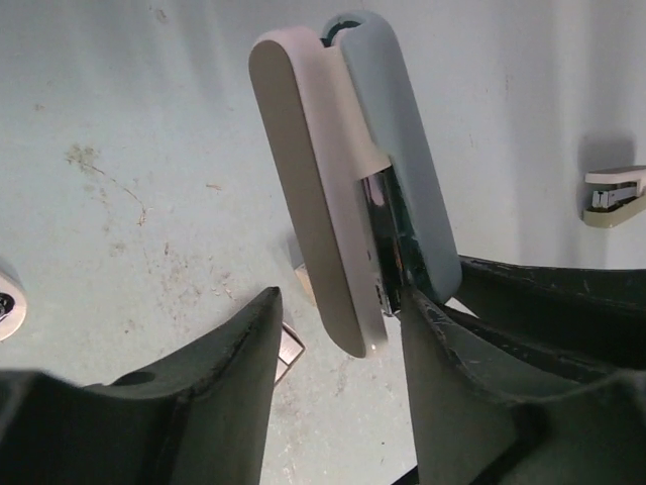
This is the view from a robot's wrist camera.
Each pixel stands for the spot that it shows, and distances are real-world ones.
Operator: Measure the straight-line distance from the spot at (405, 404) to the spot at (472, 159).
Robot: Measured in 3D, the distance from the spot at (405, 404) to the spot at (472, 159) is 185 mm.
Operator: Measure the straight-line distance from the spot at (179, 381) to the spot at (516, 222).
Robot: Measured in 3D, the distance from the spot at (179, 381) to the spot at (516, 222) is 332 mm.
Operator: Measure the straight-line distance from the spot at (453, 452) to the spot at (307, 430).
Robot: Measured in 3D, the distance from the spot at (453, 452) to the spot at (307, 430) is 212 mm.
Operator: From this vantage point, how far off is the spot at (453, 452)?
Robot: From where the picture was taken, the spot at (453, 452) is about 77 mm away.
